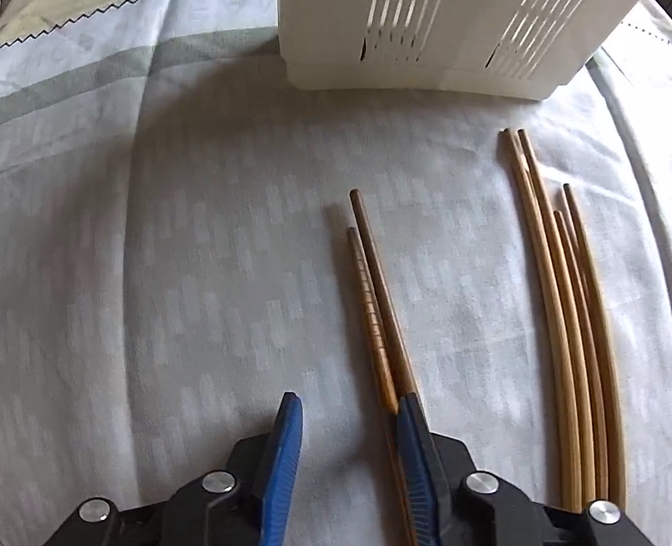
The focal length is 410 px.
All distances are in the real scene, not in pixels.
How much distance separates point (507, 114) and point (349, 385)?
14.9cm

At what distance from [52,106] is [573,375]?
285mm

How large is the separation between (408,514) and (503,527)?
0.081 metres

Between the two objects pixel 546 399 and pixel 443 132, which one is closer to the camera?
pixel 546 399

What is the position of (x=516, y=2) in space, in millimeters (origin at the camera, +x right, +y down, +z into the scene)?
(65, -102, 117)

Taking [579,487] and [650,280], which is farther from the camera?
[650,280]

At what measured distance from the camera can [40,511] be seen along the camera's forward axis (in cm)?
11.5

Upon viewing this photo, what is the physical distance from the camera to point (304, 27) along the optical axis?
0.458 ft

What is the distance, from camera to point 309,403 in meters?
0.139

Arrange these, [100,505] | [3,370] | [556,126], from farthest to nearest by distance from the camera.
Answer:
[556,126] → [3,370] → [100,505]

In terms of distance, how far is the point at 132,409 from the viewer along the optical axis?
13.3 centimetres

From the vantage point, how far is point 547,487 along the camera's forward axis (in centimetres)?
13.6

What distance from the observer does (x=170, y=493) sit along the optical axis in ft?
0.411

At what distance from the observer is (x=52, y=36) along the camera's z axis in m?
0.184

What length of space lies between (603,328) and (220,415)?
16.2cm

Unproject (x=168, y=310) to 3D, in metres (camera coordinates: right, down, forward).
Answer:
(-0.063, 0.013, 0.145)

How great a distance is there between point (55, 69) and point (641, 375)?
352 millimetres

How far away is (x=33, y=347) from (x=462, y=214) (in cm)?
19.0

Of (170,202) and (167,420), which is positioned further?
(170,202)

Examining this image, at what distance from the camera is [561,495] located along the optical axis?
0.443 ft

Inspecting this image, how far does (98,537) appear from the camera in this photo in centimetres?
5.9

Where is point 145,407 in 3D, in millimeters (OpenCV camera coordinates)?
(-71, 48, 134)

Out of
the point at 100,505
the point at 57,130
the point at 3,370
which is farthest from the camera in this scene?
the point at 57,130
